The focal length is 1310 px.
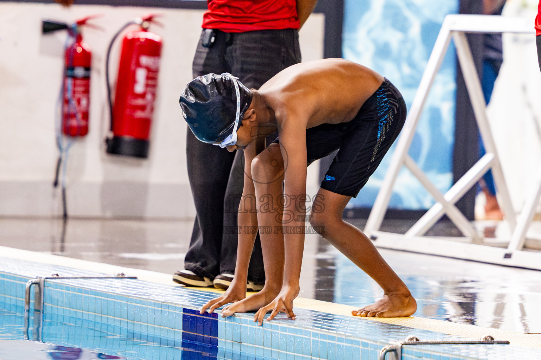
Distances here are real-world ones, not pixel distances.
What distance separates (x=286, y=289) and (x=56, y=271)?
7.04ft

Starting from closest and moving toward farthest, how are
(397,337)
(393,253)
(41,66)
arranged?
1. (397,337)
2. (393,253)
3. (41,66)

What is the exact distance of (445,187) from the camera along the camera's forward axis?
13.7 metres

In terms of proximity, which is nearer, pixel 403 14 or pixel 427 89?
pixel 427 89

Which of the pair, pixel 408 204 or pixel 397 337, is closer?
pixel 397 337

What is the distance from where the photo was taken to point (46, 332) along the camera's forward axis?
15.2 feet

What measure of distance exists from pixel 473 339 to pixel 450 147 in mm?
10143

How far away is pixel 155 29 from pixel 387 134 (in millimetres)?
7978

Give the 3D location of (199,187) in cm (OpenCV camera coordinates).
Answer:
(-30, 3, 548)

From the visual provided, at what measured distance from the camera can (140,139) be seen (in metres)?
12.0

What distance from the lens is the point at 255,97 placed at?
4.15 m

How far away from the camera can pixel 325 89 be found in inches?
165

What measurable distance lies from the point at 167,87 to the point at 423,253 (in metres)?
4.22

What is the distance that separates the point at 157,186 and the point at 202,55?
7.03 meters

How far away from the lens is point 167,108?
12.4 m

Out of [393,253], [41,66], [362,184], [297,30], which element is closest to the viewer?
[362,184]

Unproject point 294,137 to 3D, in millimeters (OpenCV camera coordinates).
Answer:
(70, -125, 3852)

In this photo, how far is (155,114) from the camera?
40.5 feet

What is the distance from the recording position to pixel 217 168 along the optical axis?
5.46 m

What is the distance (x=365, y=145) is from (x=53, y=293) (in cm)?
165

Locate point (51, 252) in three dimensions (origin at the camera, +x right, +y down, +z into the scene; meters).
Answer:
(-1.28, 0.43, 7.64)

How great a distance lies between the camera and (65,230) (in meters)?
10.0

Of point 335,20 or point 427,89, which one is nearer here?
point 427,89
